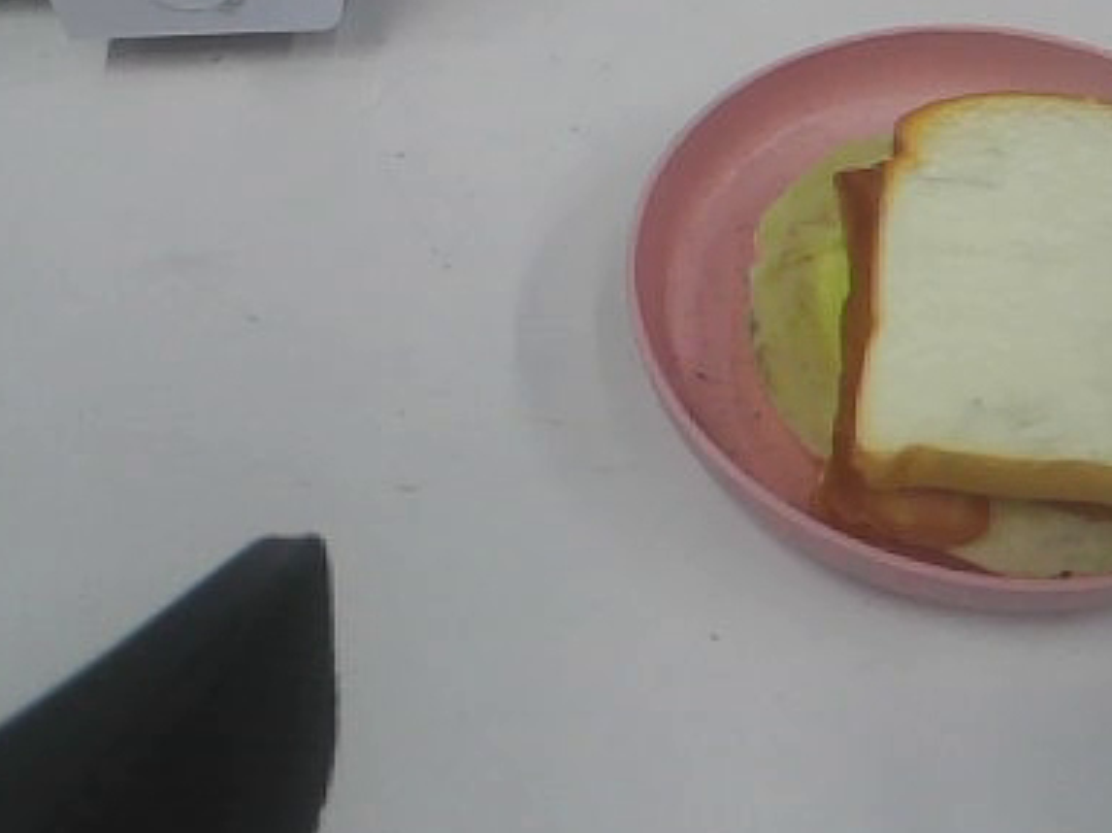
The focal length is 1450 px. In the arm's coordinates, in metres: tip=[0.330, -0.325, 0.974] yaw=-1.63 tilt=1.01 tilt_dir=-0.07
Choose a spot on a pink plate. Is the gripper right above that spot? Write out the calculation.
Pink plate: pixel (700, 240)
Spot straight below the gripper: below the picture
Offset right in the picture ≈ -0.005 m
Offset up in the picture ≈ 0.229 m
Picture right, in the arm's axes = (cos(yaw), sin(yaw)) = (cos(-1.63), sin(-1.63)) = (-0.059, -0.998)
Picture up, in the arm's axes = (-sin(yaw), cos(yaw)) = (0.998, -0.059)
Move = offset right × picture right + offset up × picture up = -0.005 × (-0.059, -0.998) + 0.229 × (0.998, -0.059) = (0.229, -0.009) m
Target = tip + move = (0.330, -0.325) + (0.229, -0.009) = (0.559, -0.334) m
Length of the move = √(0.229² + (-0.009)²) = 0.229 m
Lined up (within 0.02 m)? 0.229 ≥ 0.02, so no
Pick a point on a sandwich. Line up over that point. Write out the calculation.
Sandwich: pixel (1061, 301)
Spot straight below the gripper: below the picture
Offset right in the picture ≈ 0.091 m
Offset up in the picture ≈ 0.173 m
Picture right, in the arm's axes = (cos(yaw), sin(yaw)) = (cos(-1.63), sin(-1.63)) = (-0.059, -0.998)
Picture up, in the arm's axes = (-sin(yaw), cos(yaw)) = (0.998, -0.059)
Move = offset right × picture right + offset up × picture up = 0.091 × (-0.059, -0.998) + 0.173 × (0.998, -0.059) = (0.167, -0.101) m
Target = tip + move = (0.330, -0.325) + (0.167, -0.101) = (0.497, -0.426) m
Length of the move = √(0.167² + (-0.101)²) = 0.195 m
Lined up to begin with (within 0.02 m)? 0.195 ≥ 0.02, so no
